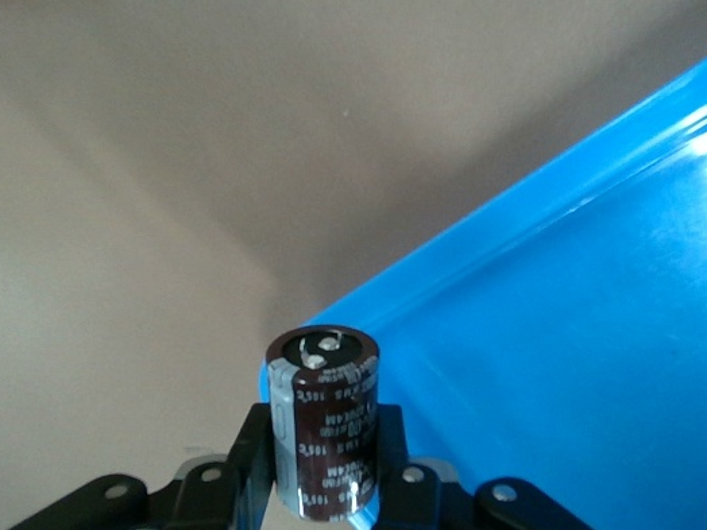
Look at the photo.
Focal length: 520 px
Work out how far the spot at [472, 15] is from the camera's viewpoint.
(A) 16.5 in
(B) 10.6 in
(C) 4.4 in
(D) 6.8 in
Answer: (D) 6.8 in
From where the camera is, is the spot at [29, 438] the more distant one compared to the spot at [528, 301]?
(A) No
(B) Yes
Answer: (B) Yes
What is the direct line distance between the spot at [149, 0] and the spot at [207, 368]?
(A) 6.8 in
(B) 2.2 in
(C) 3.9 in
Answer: (A) 6.8 in
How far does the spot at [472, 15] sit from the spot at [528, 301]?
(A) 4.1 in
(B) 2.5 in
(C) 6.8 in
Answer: (A) 4.1 in
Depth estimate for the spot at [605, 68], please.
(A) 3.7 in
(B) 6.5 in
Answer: (B) 6.5 in
